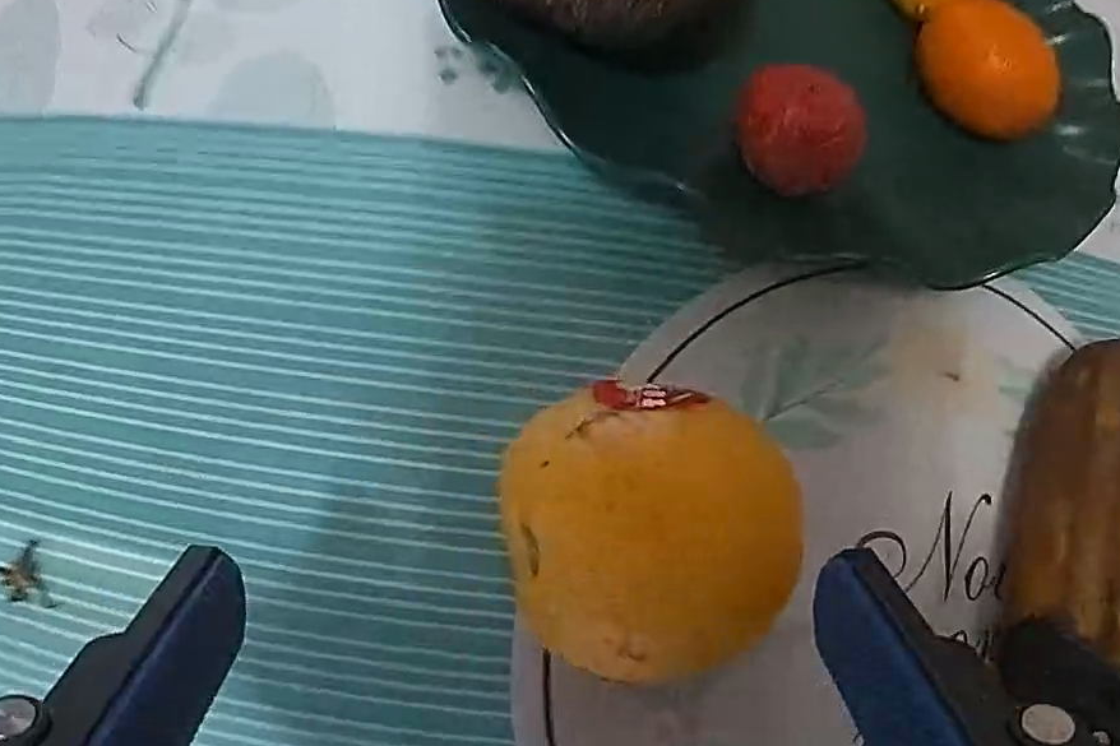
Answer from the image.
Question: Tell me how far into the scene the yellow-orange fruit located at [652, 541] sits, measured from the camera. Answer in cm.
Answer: 11.4 cm

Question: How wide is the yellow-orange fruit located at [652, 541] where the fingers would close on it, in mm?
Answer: 49 mm

